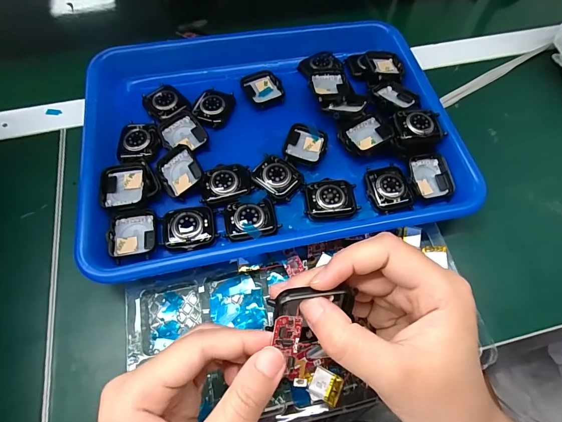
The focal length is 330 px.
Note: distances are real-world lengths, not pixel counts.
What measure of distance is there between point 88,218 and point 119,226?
0.024m

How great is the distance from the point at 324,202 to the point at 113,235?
17.4 cm

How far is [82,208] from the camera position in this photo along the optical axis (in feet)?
0.845

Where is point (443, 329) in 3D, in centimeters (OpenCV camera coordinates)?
(7.7, 5.6, 15.7)

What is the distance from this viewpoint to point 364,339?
0.153 m

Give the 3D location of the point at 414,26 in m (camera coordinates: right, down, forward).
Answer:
(0.711, -0.983, 1.770)

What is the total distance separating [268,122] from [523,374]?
0.714 meters

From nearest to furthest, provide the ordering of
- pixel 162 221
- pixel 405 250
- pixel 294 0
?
pixel 405 250 → pixel 162 221 → pixel 294 0

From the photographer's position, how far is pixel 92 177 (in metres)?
0.274

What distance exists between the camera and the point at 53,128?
34.5cm

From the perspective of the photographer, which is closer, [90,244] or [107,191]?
[90,244]

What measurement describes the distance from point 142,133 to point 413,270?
26.3cm

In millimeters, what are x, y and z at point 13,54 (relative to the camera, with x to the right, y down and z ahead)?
(-1117, -652, 1388)

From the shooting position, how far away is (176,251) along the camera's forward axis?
0.262 metres

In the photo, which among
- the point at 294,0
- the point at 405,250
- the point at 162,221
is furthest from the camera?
the point at 294,0

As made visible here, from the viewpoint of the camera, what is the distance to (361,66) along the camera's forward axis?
0.361 meters

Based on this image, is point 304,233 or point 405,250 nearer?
point 405,250

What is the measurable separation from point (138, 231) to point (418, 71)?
31.2 cm

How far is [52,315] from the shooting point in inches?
10.41

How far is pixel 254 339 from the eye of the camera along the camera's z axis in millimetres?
162

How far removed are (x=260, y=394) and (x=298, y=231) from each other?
0.149 metres

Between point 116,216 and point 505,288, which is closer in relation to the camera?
point 116,216

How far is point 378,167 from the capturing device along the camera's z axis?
0.306 meters
